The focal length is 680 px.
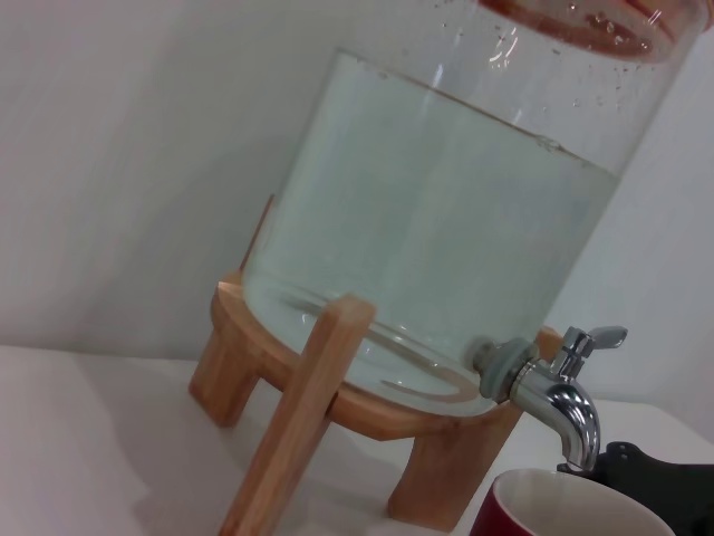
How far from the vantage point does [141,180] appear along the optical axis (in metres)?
0.411

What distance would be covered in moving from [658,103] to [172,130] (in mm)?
263

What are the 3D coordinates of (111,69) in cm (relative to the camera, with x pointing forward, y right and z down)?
(37.6, -13.1, -11.1)

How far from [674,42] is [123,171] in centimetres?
29.5

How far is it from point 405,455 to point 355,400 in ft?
0.710

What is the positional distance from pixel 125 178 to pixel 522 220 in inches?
9.45

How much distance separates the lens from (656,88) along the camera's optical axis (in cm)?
29.0

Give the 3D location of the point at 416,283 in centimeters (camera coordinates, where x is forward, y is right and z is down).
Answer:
(29.7, 2.9, 0.5)

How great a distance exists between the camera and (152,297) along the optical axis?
1.468ft

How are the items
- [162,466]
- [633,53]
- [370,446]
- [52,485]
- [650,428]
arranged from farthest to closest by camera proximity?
[650,428] > [370,446] > [162,466] > [52,485] > [633,53]

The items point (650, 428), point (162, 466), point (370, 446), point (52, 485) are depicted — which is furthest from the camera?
point (650, 428)

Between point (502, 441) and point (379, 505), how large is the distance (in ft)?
0.274

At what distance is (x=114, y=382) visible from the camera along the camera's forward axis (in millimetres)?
411

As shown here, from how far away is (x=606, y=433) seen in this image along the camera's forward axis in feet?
2.251

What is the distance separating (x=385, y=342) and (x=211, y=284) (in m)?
0.194

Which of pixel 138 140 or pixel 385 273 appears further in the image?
pixel 138 140

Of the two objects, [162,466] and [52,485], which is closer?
[52,485]

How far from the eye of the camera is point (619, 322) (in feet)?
2.431

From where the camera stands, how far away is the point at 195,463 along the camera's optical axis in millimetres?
369

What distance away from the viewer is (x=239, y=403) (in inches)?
16.22

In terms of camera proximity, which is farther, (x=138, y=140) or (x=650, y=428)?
(x=650, y=428)

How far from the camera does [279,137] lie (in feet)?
1.448

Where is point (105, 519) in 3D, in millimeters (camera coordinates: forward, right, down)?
(305, -109, 111)
